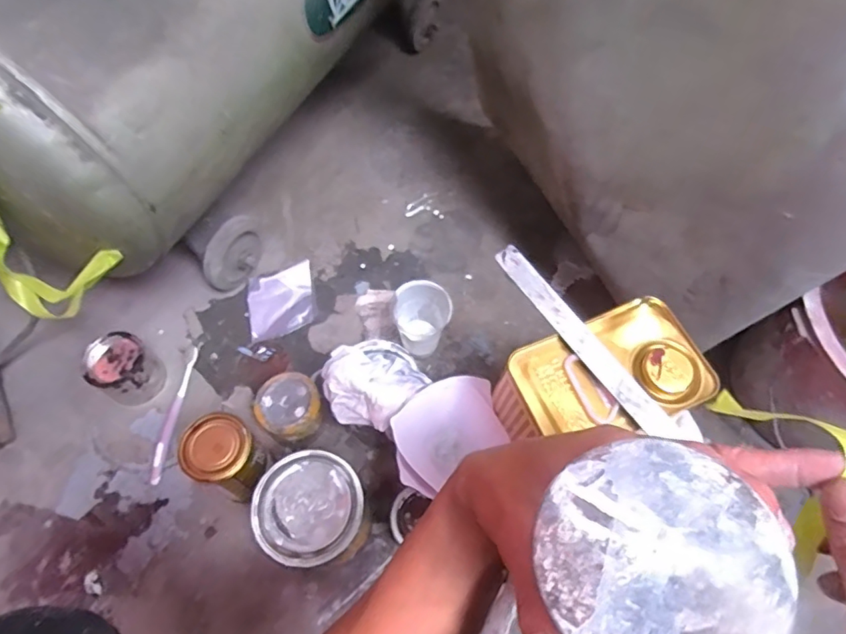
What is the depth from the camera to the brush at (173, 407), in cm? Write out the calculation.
Edge pixels: (194, 345), (151, 485)
Physical size across the view ~ 19.3 cm
Apparent size = sqrt((194 - 151)**2 + (485 - 345)**2) = 146 px
Focal length ~ 530 px
Depth = focal length * physical size / apparent size = 530 * 19.3 / 146 = 70.1 cm
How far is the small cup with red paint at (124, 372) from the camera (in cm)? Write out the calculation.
Edge pixels: (83, 369), (165, 369)
Physical size across the view ~ 10.7 cm
Apparent size = 165 - 83 = 82 px
Depth = focal length * physical size / apparent size = 530 * 10.7 / 82 = 69.2 cm
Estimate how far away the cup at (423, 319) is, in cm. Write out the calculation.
Edge pixels: (422, 280), (422, 358)
Physical size across the view ~ 10.4 cm
Apparent size = 358 - 280 = 78 px
Depth = focal length * physical size / apparent size = 530 * 10.4 / 78 = 70.7 cm
